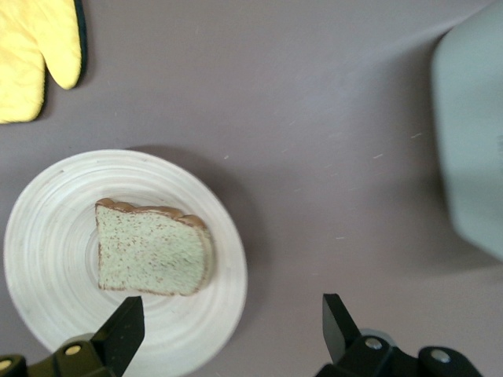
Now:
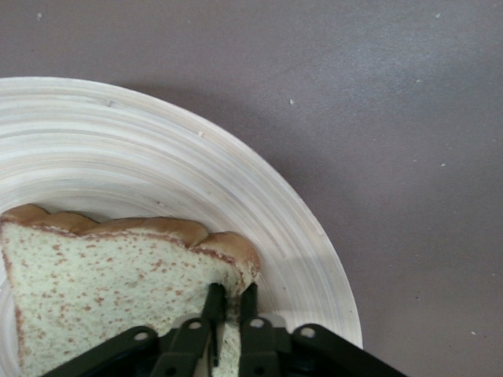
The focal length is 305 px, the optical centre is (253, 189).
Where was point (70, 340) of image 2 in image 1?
[121, 259]
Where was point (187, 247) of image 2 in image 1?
[172, 218]
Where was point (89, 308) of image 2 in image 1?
[129, 245]
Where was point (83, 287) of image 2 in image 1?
[128, 235]
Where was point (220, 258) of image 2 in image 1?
[186, 224]
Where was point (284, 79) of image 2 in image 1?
[221, 147]
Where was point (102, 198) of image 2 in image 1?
[138, 197]
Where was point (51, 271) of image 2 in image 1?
[115, 227]
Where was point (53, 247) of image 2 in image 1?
[116, 216]
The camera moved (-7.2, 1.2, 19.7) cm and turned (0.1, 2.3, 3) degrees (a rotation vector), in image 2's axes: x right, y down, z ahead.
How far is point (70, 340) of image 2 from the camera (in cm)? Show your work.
In image 1: (121, 259)
Lens distortion: small
With the camera's turn undone = (121, 259) rotated by (-0.1, -2.3, -3) degrees = (110, 268)
Disparity in y = 268 - 340 = -72 px
Pixels from centre = 268 - 189 = 79 px
Depth = (focal length * move down - pixels from centre * move ahead) / disparity = (305 * 1.2 - 79 * 19.7) / (-72) = (366 - 1556.3) / (-72) = -1190.3 / (-72) = 16.5 cm
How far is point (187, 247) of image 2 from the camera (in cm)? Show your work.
In image 1: (172, 218)
Lens distortion: small
With the camera's turn undone = (172, 218) rotated by (-0.1, -2.3, -3) degrees = (160, 223)
Disparity in x = 160 - 187 = -27 px
Pixels from centre = 160 - 253 = -93 px
Depth = (focal length * move right - pixels from centre * move ahead) / disparity = (305 * (-7.2) - (-93) * 19.7) / (-27) = (-2196 - (-1832.1)) / (-27) = -363.9 / (-27) = 13.5 cm
